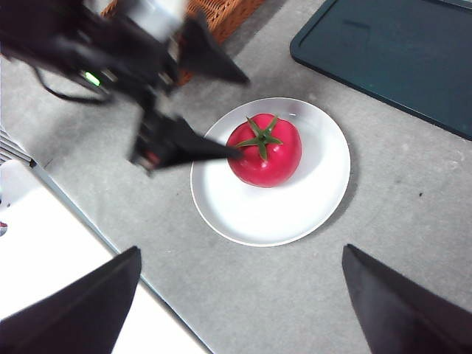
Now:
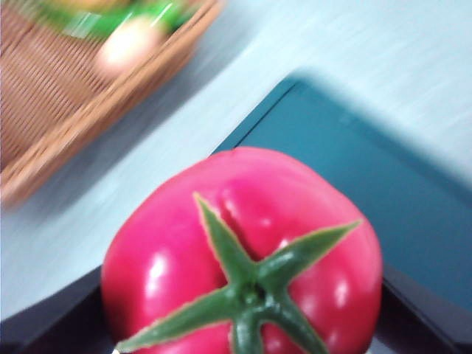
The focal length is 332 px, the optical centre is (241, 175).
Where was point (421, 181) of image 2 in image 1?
[455, 21]
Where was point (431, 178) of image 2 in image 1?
[462, 18]
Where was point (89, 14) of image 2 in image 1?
out of view
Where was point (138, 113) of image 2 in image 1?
[249, 22]
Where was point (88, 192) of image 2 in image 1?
hidden
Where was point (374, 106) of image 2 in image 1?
out of view
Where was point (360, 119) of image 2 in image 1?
out of view
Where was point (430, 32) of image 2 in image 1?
out of view
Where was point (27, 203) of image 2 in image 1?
[190, 82]
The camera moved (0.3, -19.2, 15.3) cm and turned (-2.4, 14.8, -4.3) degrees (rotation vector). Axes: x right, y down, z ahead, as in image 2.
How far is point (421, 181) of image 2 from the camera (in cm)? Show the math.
Match in image 1: (455, 21)
Lens distortion: small
Corrected for the turn = (455, 21) rotated by (2.4, -14.8, 4.3) degrees = (361, 36)
Shift in y = 36 - 181 = -145 px
Pixels from centre = 36 - 175 = -139 px
Depth = (focal length * move down - pixels from centre * move ahead) / shift = (332 * (-19.2) - (-139) * 15.3) / (-145) = (-6374.4 - (-2126.7)) / (-145) = -4247.7 / (-145) = 29.3 cm
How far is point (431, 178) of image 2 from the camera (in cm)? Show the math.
Match in image 1: (462, 18)
Lens distortion: small
Corrected for the turn = (462, 18) rotated by (2.4, -14.8, 4.3) degrees = (367, 34)
Shift in y = 34 - 178 = -144 px
Pixels from centre = 34 - 175 = -141 px
Depth = (focal length * move down - pixels from centre * move ahead) / shift = (332 * (-19.2) - (-141) * 15.3) / (-144) = (-6374.4 - (-2157.3)) / (-144) = -4217.1 / (-144) = 29.3 cm
